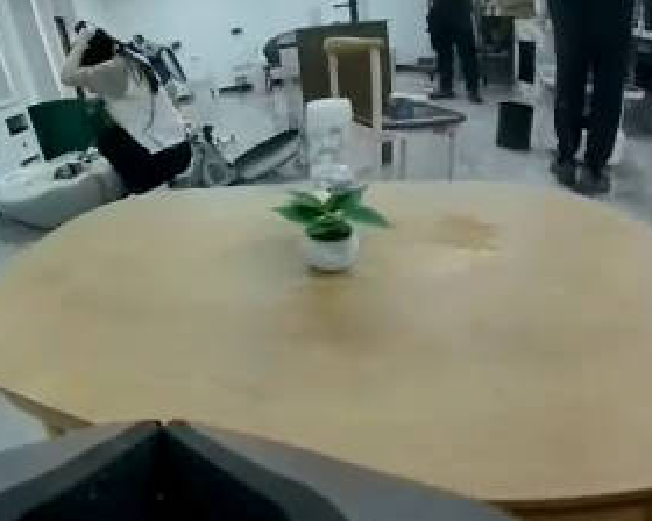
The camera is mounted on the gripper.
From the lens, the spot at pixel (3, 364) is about 0.26 meters away.
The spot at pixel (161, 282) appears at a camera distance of 0.39 meters.
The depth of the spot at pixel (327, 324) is 0.35 meters.
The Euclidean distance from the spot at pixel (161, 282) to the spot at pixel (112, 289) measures 0.07 meters.
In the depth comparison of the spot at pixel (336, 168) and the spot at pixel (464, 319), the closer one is the spot at pixel (464, 319).
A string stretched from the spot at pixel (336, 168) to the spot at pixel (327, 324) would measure 0.27 meters.
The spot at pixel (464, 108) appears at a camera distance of 3.31 meters.
